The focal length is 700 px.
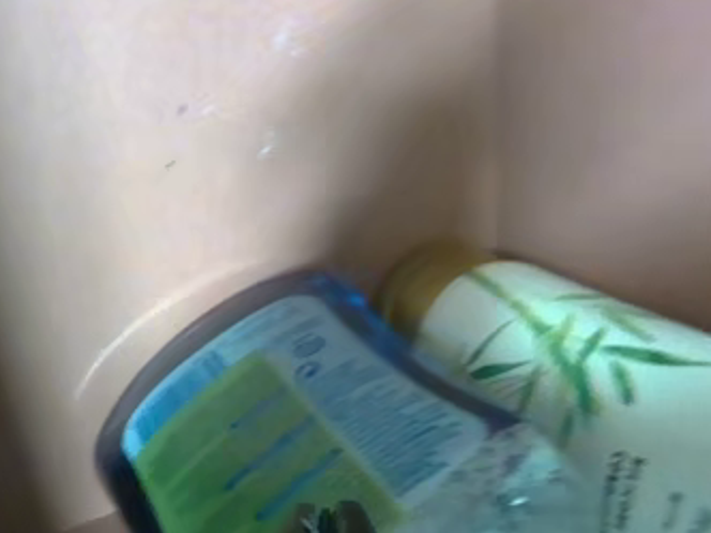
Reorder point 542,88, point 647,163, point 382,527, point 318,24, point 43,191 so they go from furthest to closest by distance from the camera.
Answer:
point 647,163 → point 542,88 → point 318,24 → point 43,191 → point 382,527

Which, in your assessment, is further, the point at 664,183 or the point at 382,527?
the point at 664,183

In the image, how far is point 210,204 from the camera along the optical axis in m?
0.177

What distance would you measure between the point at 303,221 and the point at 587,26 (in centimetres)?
10.8

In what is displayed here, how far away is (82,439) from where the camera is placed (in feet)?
0.583

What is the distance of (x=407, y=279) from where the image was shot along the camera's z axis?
20.0cm

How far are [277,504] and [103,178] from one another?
0.281 ft

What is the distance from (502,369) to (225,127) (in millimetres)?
88

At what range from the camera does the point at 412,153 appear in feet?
0.659

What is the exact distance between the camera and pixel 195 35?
16.3 cm

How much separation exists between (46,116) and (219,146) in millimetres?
41

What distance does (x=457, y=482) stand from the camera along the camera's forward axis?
119mm

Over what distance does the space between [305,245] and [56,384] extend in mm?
74

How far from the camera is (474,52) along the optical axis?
0.661 feet

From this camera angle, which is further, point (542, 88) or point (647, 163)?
point (647, 163)

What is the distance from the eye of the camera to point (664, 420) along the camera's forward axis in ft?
0.416

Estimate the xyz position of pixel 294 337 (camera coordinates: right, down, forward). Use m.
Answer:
(-0.015, 0.017, 0.163)

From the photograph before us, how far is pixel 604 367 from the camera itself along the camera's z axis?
0.461 feet

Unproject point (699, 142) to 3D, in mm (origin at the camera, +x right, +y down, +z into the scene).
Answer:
(123, -44, 258)

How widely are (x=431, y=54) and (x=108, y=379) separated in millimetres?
123

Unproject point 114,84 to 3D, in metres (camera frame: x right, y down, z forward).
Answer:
(-0.055, -0.041, 0.157)

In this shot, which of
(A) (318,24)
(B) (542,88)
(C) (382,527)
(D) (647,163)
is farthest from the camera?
(D) (647,163)

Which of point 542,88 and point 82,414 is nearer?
point 82,414
